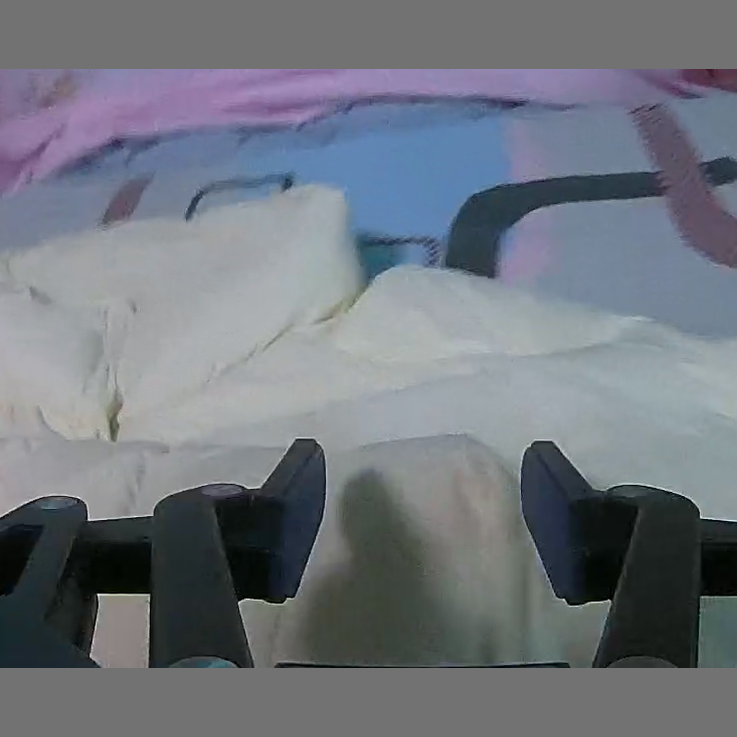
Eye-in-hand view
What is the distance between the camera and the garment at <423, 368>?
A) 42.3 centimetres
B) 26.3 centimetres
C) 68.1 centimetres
B
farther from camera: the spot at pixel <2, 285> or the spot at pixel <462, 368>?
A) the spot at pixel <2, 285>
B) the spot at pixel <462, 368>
A
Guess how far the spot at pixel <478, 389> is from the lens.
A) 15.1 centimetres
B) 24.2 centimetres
B
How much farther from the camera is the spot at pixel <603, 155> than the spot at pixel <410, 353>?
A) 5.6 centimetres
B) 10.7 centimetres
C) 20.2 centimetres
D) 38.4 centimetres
B
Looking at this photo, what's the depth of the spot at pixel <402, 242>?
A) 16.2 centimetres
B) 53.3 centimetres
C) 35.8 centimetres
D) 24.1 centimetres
C
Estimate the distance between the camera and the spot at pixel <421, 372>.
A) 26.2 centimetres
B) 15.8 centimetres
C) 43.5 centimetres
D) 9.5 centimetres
A
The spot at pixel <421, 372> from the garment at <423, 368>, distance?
0.2 centimetres
